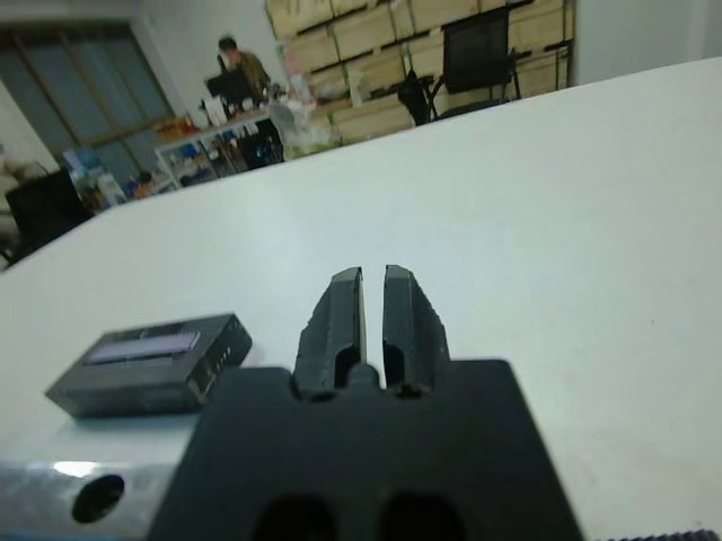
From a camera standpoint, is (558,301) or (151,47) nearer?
(558,301)

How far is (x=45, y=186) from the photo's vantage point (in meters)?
1.673

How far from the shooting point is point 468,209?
291 mm

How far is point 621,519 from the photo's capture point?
0.097 metres

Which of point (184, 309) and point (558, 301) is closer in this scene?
point (558, 301)

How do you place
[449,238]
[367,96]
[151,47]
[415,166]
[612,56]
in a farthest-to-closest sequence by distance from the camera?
[151,47] → [367,96] → [612,56] → [415,166] → [449,238]

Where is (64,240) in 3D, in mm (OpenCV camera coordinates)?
(-635, -100, 679)

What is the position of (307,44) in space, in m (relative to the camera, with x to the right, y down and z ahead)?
(-0.521, -1.945, 2.644)

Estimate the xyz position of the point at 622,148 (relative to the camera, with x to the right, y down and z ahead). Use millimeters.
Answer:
(228, -129, 303)

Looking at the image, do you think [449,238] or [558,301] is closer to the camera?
[558,301]

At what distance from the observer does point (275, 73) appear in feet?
12.811

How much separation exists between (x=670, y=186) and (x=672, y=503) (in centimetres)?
22.6

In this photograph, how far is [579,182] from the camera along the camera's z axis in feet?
0.895

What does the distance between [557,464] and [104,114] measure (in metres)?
5.660

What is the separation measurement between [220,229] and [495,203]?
1.142 ft

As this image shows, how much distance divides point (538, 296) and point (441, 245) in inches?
3.51

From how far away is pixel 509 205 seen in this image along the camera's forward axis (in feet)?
0.900

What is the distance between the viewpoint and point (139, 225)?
0.585m

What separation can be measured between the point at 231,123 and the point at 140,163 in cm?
214.5

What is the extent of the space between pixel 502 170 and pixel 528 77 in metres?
2.512

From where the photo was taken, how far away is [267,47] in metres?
3.797

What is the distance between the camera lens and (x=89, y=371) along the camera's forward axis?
0.205m

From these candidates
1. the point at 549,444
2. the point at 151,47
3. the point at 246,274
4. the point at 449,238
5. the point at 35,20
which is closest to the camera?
the point at 549,444
